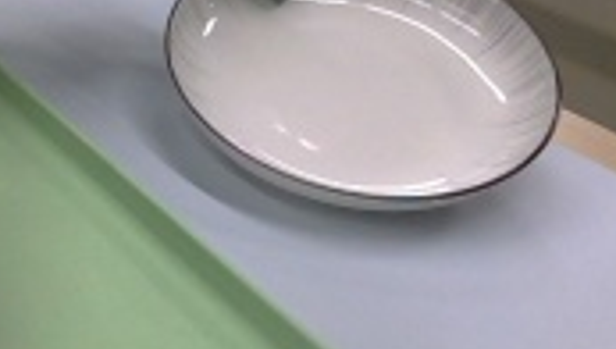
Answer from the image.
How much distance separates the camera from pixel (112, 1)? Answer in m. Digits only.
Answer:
0.472
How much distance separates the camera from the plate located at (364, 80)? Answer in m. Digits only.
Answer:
0.374
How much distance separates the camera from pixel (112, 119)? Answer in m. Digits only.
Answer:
0.347
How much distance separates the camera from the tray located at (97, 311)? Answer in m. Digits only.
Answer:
0.235
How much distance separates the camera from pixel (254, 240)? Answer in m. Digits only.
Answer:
0.291
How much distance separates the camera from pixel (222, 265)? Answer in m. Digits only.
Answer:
0.249
